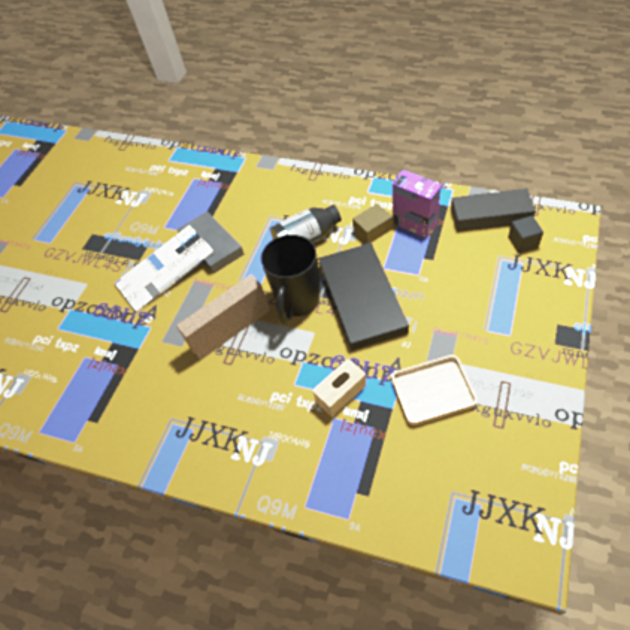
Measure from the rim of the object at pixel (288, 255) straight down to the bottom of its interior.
9.6 centimetres
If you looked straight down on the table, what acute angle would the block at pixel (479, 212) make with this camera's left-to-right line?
4°
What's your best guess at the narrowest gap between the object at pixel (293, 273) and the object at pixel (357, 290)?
1.2 centimetres
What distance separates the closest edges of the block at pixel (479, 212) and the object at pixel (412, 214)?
2.6 centimetres
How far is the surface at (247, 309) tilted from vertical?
0°
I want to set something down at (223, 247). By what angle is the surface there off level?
1°
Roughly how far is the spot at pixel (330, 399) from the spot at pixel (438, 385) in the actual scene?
14.6 centimetres
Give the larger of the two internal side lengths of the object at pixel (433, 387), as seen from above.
8.9 centimetres
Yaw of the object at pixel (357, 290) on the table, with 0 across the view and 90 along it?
74°
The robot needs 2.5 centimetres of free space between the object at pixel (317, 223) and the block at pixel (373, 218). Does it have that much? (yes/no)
No
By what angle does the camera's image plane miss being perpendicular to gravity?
35°
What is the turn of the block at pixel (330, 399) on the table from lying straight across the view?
43°
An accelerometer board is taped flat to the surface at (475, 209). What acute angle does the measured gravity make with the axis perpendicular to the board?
1°
